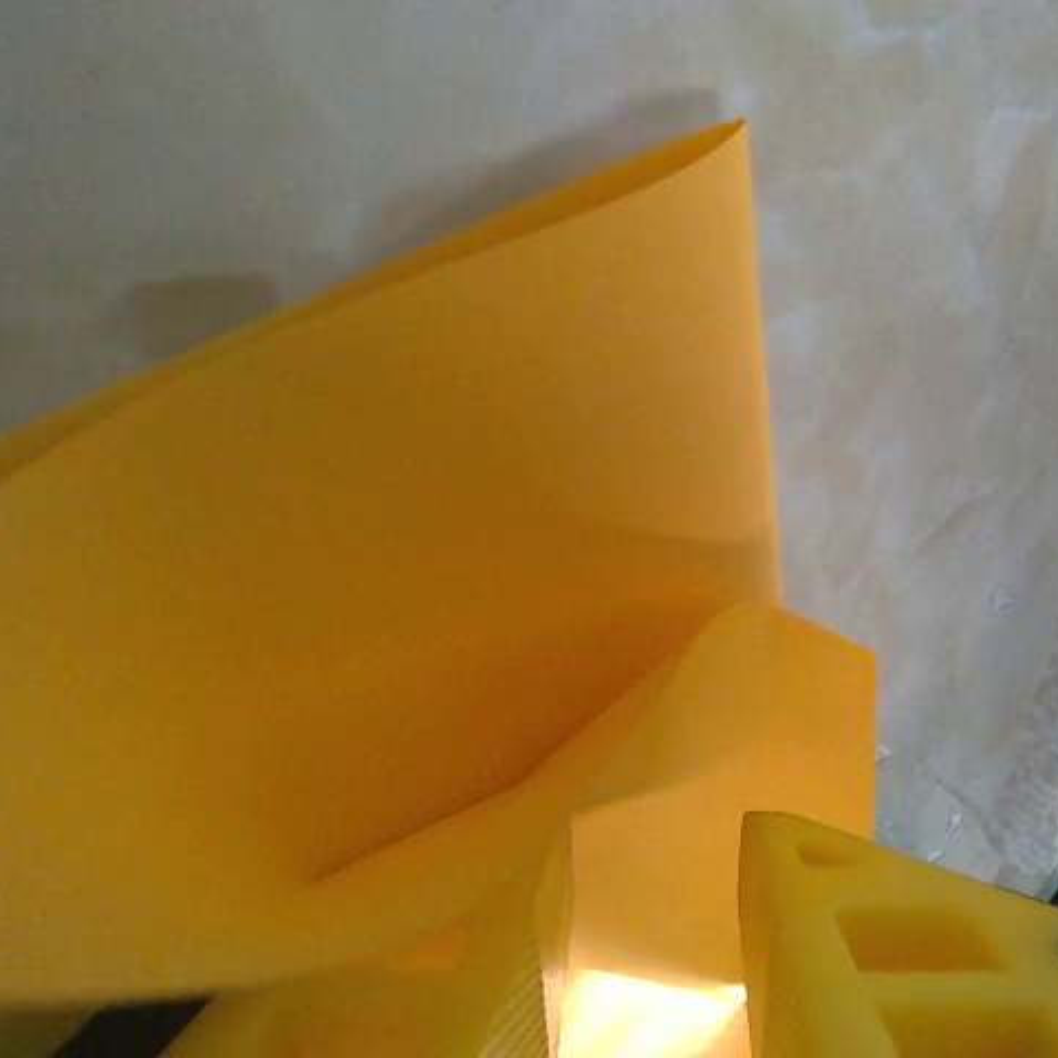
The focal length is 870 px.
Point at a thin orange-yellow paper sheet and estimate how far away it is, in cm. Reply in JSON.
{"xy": [347, 611], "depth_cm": 6.5}
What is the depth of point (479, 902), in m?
0.07
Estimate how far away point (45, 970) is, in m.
0.06
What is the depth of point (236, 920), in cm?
6.5
